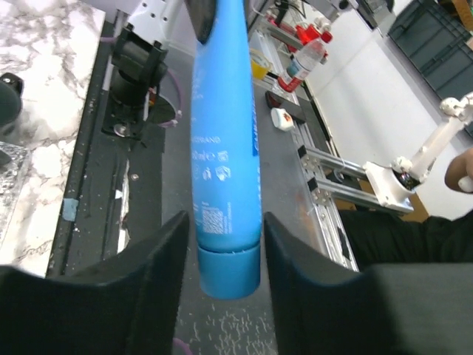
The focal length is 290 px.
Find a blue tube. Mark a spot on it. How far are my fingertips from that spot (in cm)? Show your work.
Where the fingertips would meet: pixel (225, 217), depth ≈ 14.9 cm
Blue tube: pixel (224, 133), depth ≈ 11.0 cm
Ahead = object depth - fingertip depth = 11.0 - 14.9 = -3.9 cm
Right of the fingertips ≈ 0.1 cm
Down from the fingertips ≈ -3.7 cm
Distance = sqrt(ahead^2 + right^2 + down^2) = sqrt((-3.9)^2 + 0.1^2 + (-3.7)^2) = 5.4 cm
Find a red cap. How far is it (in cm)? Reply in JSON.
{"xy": [326, 36], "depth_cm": 79.2}
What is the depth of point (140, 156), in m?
0.513
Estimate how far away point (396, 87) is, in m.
2.206
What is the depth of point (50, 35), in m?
0.562
